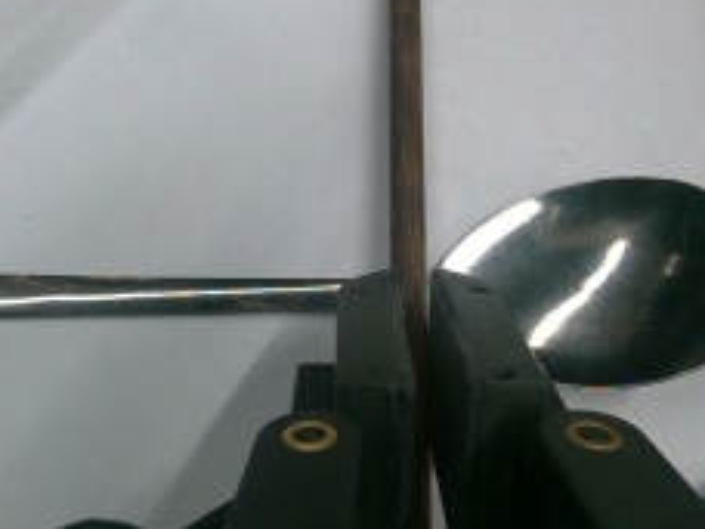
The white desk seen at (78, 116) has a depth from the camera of 13.0 centimeters.
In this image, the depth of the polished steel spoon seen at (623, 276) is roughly 11.3 centimeters.
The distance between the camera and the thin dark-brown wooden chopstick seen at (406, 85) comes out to 13.6 centimeters.
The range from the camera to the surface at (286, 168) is 12.9 centimeters.
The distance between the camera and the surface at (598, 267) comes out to 11.4 centimeters.
